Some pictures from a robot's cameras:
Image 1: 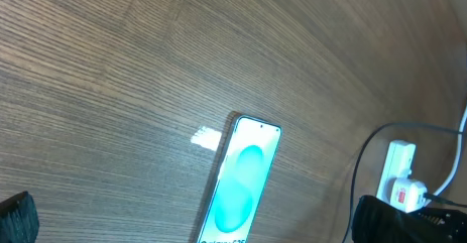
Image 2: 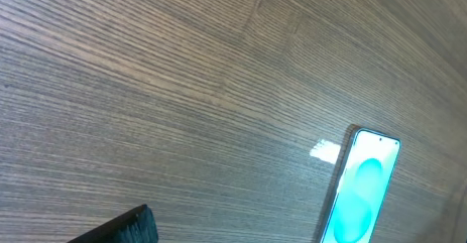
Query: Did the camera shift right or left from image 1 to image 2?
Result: left
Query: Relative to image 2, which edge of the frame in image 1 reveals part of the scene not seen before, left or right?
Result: right
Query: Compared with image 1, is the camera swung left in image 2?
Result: yes
